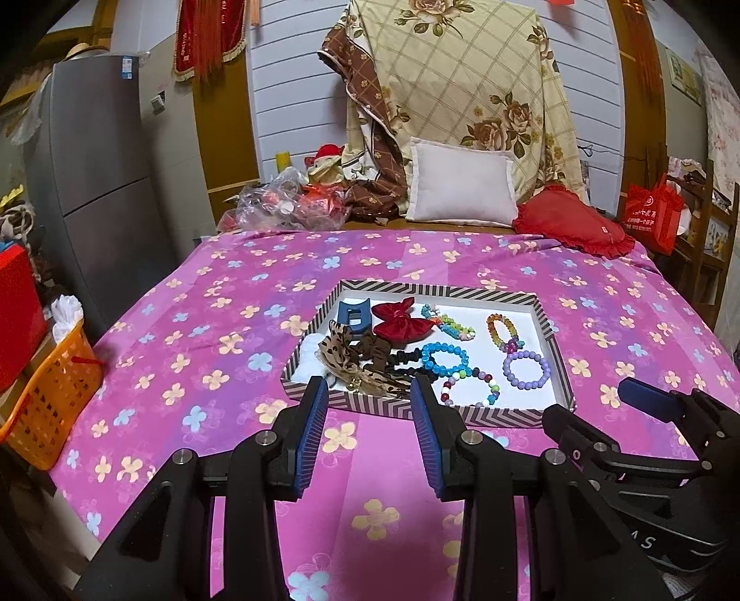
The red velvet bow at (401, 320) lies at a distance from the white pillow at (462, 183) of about 732 mm.
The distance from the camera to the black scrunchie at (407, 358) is 352 mm.
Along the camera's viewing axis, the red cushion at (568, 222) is 670 mm out.
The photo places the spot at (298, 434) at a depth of 77 mm.
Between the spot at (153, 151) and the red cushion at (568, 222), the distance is 2013 mm.
